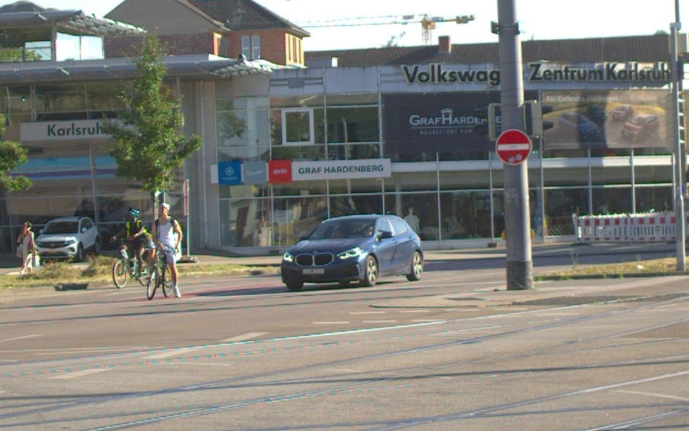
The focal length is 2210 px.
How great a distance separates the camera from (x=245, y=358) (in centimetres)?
2350

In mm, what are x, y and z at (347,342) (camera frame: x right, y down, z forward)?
(34, 1480, 26036)

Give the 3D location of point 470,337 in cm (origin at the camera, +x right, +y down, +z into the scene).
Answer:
(148, 142, 2607)

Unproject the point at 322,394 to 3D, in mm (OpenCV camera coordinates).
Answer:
(-185, 1492, 18597)

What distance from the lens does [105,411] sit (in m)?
17.5

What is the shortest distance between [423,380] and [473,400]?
8.07ft

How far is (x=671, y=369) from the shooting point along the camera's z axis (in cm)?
2025

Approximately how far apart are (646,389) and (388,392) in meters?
2.18

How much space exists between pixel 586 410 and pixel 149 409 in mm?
3525

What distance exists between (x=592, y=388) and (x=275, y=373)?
4120 millimetres

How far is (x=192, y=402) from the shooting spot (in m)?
18.1

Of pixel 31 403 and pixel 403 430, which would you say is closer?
pixel 403 430

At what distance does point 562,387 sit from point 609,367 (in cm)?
246

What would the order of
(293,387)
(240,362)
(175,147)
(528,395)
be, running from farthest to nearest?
(175,147), (240,362), (293,387), (528,395)

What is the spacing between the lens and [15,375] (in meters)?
22.0

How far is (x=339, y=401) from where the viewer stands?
58.4ft

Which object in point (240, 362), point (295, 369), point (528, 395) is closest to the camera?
point (528, 395)

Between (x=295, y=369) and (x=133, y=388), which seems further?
(x=295, y=369)

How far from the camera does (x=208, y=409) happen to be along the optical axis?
688 inches

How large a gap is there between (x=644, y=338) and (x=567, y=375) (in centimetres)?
512

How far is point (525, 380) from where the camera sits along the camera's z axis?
1938cm

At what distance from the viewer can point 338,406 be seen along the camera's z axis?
17.4 metres

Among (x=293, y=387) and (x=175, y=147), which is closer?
(x=293, y=387)
